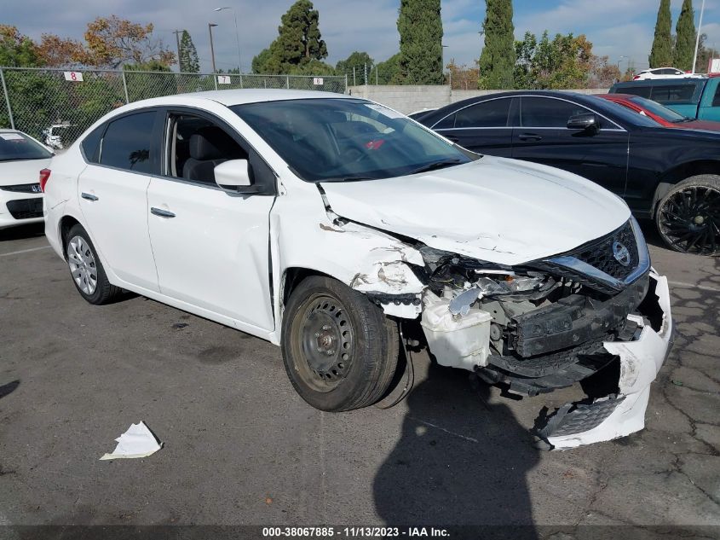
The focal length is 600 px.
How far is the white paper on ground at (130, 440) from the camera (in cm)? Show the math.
Edge pixels: (100, 460), (143, 421)
Physical size: about 30.8 cm
Size in the image = sqrt((143 - 100)^2 + (460 - 421)^2) = 58 px
Distance from the camera = focal length * physical size / size in the image = 600 * 30.8 / 58 = 318.6 cm
